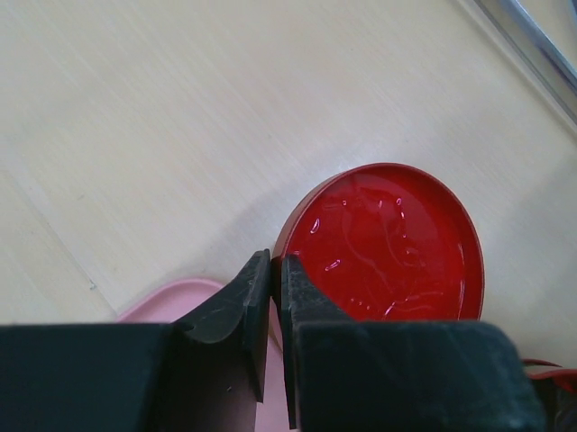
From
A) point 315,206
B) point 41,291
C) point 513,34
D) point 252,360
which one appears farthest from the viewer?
point 513,34

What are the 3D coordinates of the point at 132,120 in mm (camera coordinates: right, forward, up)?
(-97, 213, 62)

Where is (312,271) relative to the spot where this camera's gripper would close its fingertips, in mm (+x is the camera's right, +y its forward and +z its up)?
(15, 9, -6)

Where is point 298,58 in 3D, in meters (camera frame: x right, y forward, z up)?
(0.005, 0.231, 0.107)

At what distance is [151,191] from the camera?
20.6 cm

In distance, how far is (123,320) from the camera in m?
0.19

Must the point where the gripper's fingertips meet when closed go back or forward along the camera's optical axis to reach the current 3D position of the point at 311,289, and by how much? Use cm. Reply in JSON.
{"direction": "back", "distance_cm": 4.8}

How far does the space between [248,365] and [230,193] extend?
0.483ft

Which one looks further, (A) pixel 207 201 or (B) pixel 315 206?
(A) pixel 207 201

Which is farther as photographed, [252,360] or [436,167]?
[436,167]

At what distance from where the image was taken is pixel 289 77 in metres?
0.23

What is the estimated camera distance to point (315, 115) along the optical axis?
224mm

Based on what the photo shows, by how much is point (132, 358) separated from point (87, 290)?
0.19 m

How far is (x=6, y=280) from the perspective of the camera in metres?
0.19

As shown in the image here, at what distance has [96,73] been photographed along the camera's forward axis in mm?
217

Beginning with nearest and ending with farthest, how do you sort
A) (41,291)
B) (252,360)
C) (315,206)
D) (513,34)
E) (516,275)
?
(252,360)
(315,206)
(41,291)
(516,275)
(513,34)

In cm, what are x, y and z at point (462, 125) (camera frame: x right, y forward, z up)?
(11.4, 23.3, 6.4)

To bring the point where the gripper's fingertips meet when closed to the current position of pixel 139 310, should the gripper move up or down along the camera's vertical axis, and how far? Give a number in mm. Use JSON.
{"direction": "down", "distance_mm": 32}

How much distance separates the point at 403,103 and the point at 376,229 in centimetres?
11.0

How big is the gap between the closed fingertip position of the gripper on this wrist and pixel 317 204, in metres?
0.03

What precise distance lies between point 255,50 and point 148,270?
0.504ft

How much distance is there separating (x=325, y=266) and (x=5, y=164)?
192mm

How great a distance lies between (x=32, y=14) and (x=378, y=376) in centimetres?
29.2

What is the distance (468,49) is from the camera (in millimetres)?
244

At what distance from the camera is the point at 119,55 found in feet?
0.72

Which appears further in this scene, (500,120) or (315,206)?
(500,120)

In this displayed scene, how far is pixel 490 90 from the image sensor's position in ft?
0.79
